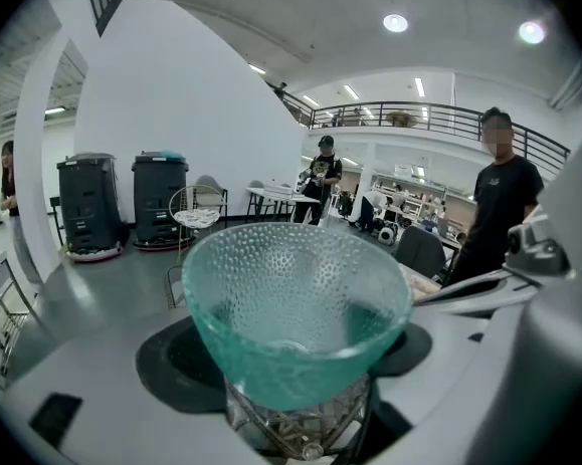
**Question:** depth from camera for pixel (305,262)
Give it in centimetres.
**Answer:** Looks like 12.1 centimetres.

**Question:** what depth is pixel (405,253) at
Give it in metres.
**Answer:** Estimated at 1.141 metres.

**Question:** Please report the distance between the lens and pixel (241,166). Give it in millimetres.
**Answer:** Approximately 2425 millimetres.

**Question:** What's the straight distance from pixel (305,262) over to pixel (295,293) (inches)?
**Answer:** Approximately 1.1 inches.

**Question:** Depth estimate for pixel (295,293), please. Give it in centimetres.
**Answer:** The camera is 12.0 centimetres from pixel (295,293).

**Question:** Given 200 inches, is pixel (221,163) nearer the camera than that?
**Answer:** Yes.

